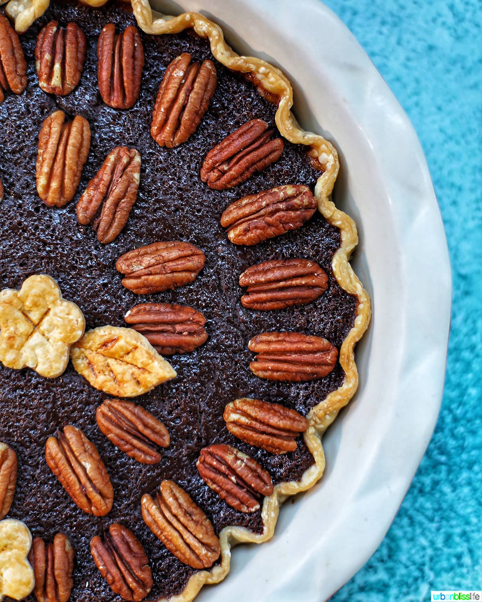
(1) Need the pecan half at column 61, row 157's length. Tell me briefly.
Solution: 3.1 cm.
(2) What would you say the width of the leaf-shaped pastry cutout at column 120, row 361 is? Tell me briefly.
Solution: Something like 2.2 cm.
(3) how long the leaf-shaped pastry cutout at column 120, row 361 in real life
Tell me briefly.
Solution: I'd guess 3.5 cm.
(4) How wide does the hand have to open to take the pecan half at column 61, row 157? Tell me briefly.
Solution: My estimate is 1.5 cm.
